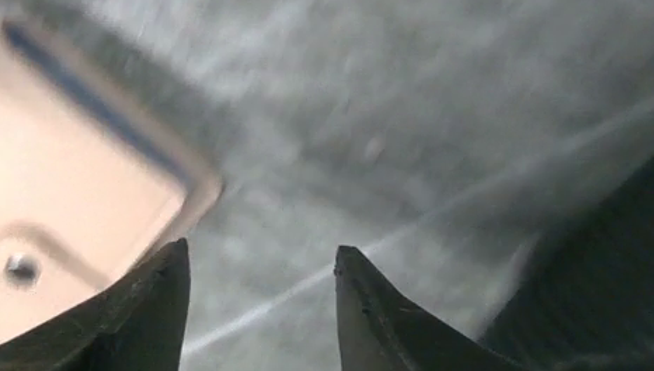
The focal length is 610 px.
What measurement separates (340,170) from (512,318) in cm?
6.8

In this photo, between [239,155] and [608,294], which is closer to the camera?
[608,294]

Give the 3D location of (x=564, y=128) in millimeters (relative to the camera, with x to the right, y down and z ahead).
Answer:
(66, -16, 175)

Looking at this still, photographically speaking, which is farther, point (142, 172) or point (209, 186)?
point (209, 186)

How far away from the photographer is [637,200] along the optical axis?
0.161 metres

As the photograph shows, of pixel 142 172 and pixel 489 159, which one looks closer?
pixel 142 172

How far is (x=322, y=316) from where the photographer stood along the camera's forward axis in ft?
0.685

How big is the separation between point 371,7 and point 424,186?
0.055 meters

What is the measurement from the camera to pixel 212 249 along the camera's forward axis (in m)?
0.199

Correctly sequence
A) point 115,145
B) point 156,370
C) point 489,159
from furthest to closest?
point 489,159
point 115,145
point 156,370

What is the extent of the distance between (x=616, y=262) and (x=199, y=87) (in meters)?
0.121

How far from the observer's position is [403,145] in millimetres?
180

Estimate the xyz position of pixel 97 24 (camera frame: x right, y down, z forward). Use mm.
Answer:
(-65, -46, 168)

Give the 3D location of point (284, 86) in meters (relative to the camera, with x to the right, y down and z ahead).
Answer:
(-0.013, -0.028, 0.174)

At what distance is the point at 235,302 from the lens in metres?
0.208

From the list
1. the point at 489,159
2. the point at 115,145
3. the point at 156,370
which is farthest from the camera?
the point at 489,159

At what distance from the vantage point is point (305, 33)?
0.166 m

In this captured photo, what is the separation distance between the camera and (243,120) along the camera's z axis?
179mm

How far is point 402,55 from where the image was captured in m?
0.168

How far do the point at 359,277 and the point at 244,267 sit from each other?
3.59 inches

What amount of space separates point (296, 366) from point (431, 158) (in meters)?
0.092

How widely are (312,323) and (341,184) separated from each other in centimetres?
5.4

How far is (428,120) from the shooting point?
17.6 cm
